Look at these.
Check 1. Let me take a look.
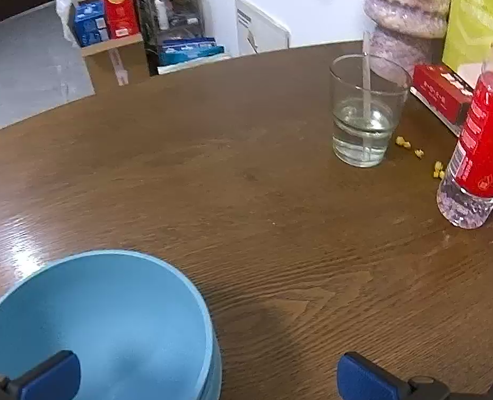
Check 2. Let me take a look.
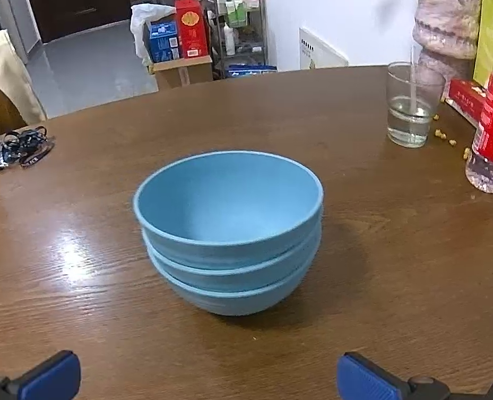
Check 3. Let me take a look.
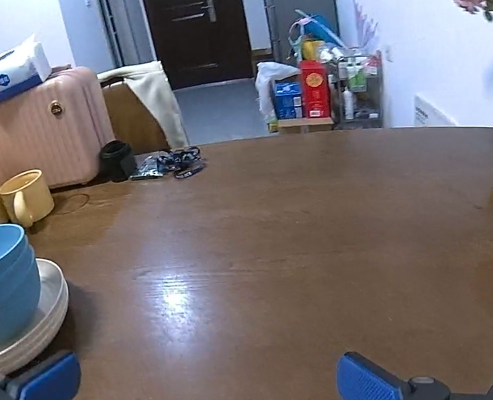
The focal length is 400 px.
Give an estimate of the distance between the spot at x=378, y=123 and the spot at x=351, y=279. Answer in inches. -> 78.1
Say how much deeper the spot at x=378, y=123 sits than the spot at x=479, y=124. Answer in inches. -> 44.9
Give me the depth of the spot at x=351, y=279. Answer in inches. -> 16.7
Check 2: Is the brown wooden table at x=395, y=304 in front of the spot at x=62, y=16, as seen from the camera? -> yep
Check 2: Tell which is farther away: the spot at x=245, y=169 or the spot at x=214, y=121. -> spot at x=214, y=121
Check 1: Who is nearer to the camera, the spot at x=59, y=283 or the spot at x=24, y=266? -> spot at x=59, y=283
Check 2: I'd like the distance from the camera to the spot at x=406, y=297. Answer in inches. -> 13.7
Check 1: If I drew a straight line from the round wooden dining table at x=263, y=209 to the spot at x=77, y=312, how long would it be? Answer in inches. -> 8.2
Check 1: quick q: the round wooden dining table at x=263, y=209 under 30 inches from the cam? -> yep
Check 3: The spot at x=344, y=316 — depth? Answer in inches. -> 14.9
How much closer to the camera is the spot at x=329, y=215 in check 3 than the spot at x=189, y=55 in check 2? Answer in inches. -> 53.4
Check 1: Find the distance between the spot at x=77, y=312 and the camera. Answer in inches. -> 9.7
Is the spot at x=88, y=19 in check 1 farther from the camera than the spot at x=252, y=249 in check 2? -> yep
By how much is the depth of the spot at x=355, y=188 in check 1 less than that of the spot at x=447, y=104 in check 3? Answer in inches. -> 34.7
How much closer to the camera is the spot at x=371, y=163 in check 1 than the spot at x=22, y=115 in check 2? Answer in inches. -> 13.6
